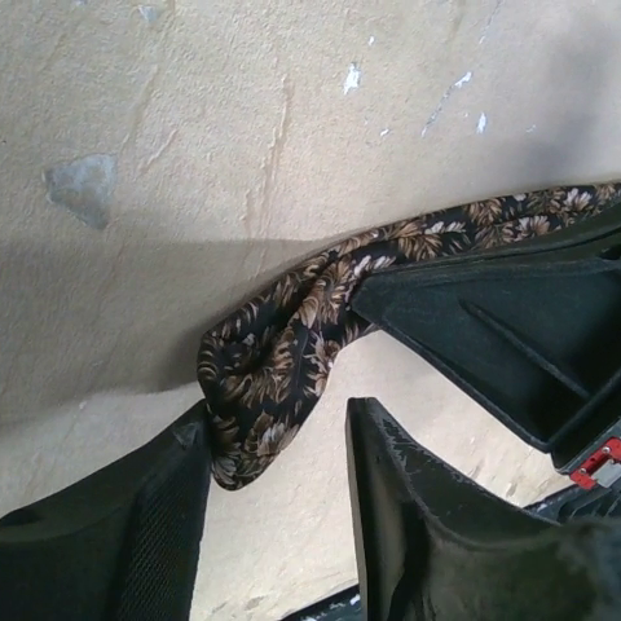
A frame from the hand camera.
Prompt: How much more must the gripper move forward for its fingers to be level with the fabric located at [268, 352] (cm)? Leave out the unit.
Response: 2.1

Prompt: What's the left-right separation from the fingertips to the fabric (cm)?
Response: left 0.7

